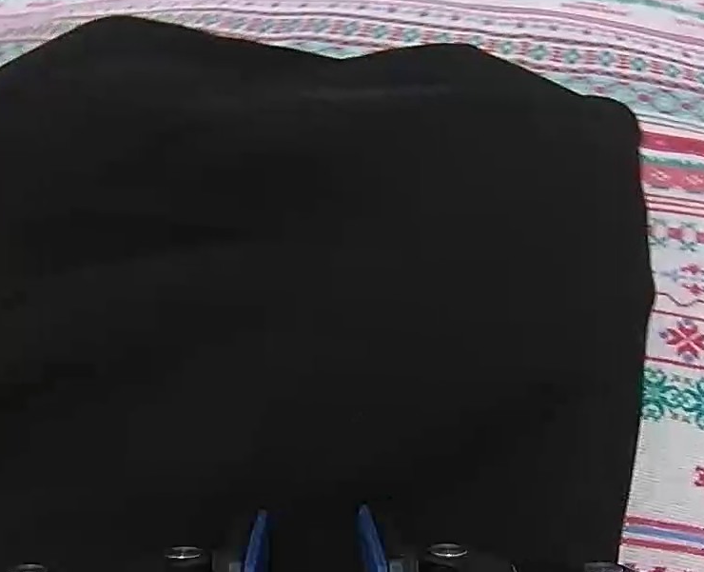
From this vantage point, how far off is the spot at (46, 281) (metres)? Answer: 0.177
What is the Euclidean distance between the spot at (509, 124) and the spot at (380, 303) (metres)? Answer: 0.112
Identify the one closer to the camera: the spot at (509, 124) or the spot at (380, 303). Answer: spot at (380, 303)
